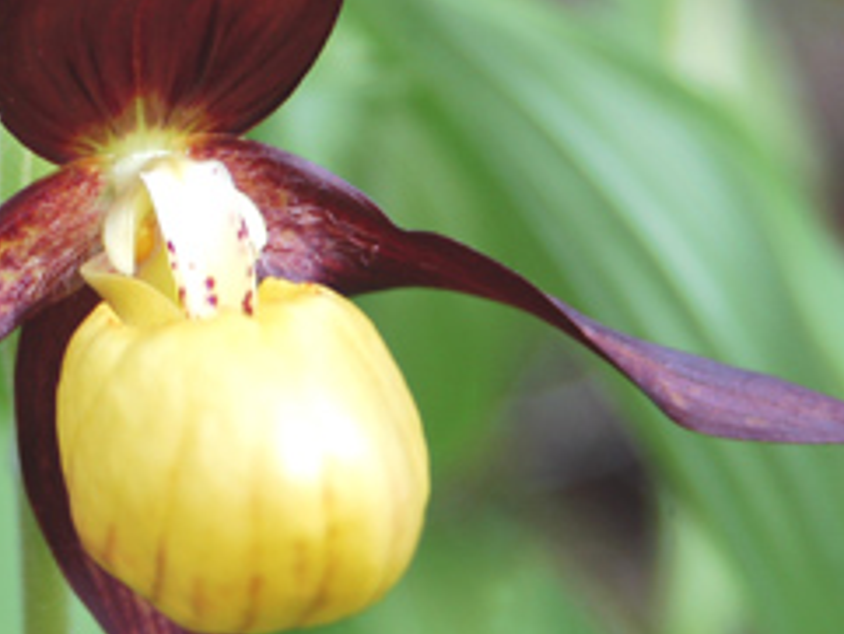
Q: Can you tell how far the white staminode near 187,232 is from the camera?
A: 163 mm
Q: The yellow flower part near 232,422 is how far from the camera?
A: 151 mm
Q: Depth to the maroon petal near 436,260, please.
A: 167 mm
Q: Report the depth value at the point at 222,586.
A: 152 mm
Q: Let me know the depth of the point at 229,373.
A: 153 mm
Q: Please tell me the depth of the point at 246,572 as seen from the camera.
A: 151 mm
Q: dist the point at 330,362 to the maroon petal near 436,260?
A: 15 mm
